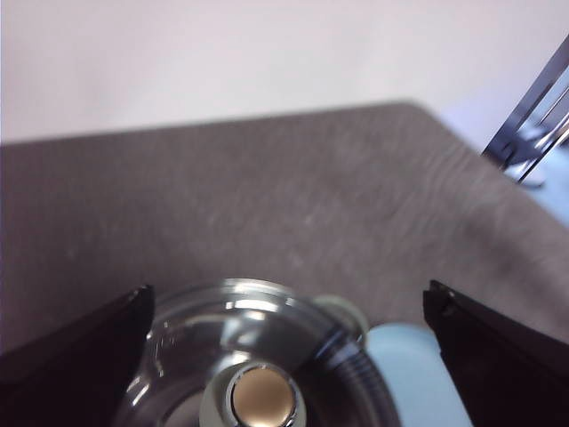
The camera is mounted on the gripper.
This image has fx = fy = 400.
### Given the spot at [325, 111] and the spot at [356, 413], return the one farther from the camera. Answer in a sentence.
Ranking the spot at [325, 111] and the spot at [356, 413] by depth, the farther comes out as the spot at [325, 111].

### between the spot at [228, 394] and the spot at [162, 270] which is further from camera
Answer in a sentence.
Of the spot at [228, 394] and the spot at [162, 270], the camera is farther from the spot at [162, 270].

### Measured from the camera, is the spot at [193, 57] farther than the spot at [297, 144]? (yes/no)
No

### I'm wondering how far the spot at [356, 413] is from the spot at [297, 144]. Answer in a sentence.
Measured point to point, the spot at [297, 144] and the spot at [356, 413] are 55.8 centimetres apart.

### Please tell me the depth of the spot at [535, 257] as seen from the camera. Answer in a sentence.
The estimated depth of the spot at [535, 257] from the camera is 74.3 centimetres.

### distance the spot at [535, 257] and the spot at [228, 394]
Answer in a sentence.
Taking depth into account, the spot at [535, 257] and the spot at [228, 394] are 68.9 centimetres apart.

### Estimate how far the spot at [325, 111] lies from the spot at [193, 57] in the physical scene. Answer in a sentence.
From the spot at [193, 57] to the spot at [325, 111] it is 35.9 centimetres.

